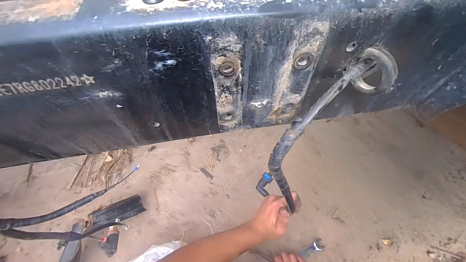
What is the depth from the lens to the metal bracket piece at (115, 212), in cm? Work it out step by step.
Edge pixels: (86, 224), (142, 203)
Real size across the line of sight ~ 18.6 cm
Size in pixels = sqrt((142 - 86)**2 + (224 - 203)**2) = 60 px
Focal length ~ 210 px
Depth = focal length * real size / size in pixels = 210 * 18.6 / 60 = 65.1 cm
